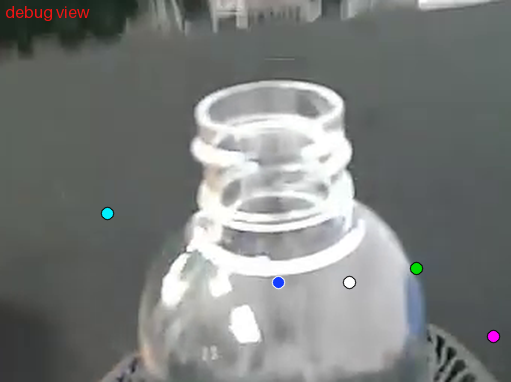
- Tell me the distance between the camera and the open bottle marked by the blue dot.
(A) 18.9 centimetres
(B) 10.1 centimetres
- (B) 10.1 centimetres
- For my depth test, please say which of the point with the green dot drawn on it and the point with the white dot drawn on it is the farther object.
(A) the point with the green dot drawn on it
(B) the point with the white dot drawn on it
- (A) the point with the green dot drawn on it
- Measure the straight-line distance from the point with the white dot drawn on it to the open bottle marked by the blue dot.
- 1.1 centimetres
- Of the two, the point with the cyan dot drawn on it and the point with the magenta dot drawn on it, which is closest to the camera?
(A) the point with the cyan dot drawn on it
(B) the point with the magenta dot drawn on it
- (B) the point with the magenta dot drawn on it
